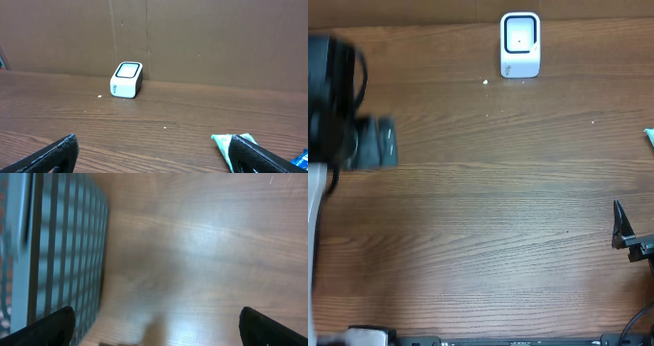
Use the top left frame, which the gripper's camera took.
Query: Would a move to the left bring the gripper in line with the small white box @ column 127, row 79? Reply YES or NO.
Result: YES
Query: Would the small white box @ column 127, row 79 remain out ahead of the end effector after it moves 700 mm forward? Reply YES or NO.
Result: NO
